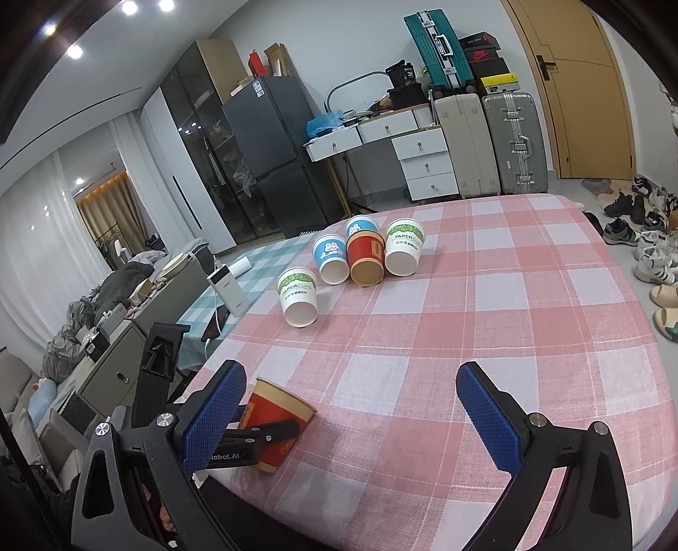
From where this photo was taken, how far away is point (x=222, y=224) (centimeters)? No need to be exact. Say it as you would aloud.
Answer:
two hundred sixty-six centimetres
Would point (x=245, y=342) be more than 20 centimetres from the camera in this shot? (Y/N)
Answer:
Y
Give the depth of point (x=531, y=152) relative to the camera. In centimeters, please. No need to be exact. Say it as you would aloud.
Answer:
one hundred fifteen centimetres
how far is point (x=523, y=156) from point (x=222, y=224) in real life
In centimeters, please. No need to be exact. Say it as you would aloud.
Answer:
two hundred ninety-six centimetres
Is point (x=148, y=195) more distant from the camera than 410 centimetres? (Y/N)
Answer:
N
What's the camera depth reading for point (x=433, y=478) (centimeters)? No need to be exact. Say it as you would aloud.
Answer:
seventeen centimetres
